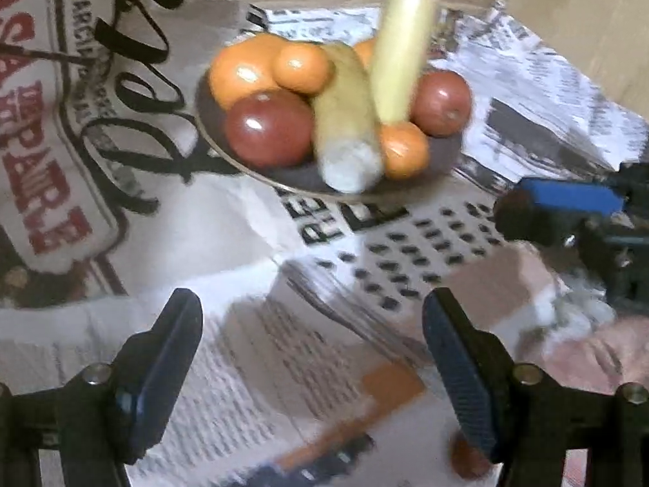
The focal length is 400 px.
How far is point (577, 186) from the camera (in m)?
0.162
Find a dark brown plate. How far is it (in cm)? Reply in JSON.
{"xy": [304, 180], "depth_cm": 21.8}
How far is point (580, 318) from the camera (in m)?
0.189
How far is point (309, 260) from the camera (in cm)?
20.6
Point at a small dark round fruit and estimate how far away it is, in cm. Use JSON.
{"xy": [268, 127], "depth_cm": 20.5}
